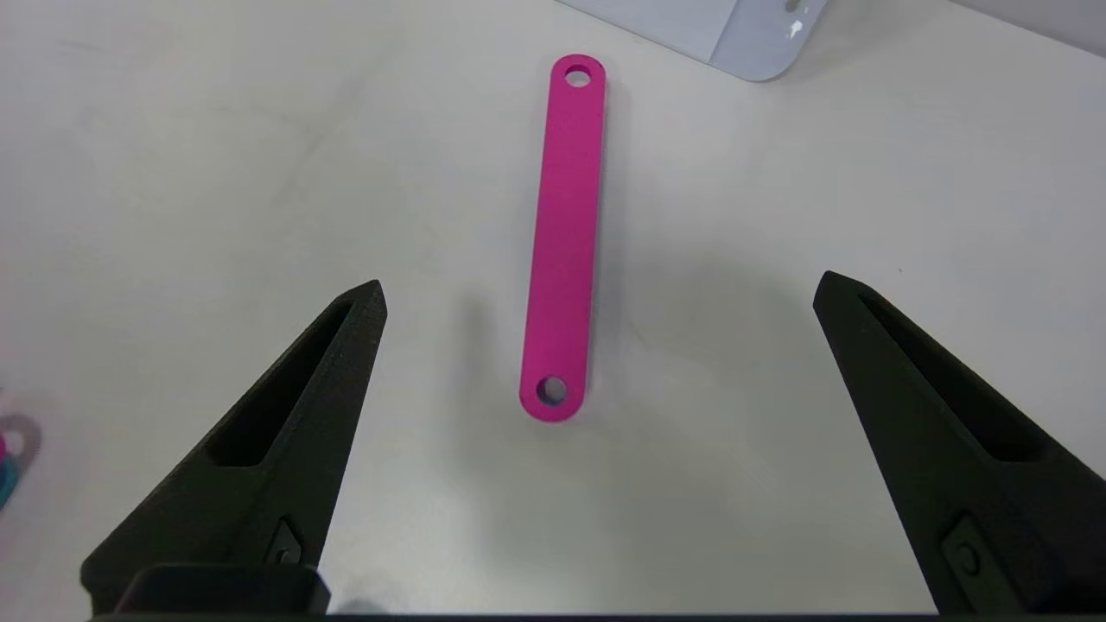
A gripper closing on the pink strip @ x=562, y=269 needs an opening of about 2 cm.
The camera's distance to the pink strip @ x=562, y=269 comes out to 18 cm.
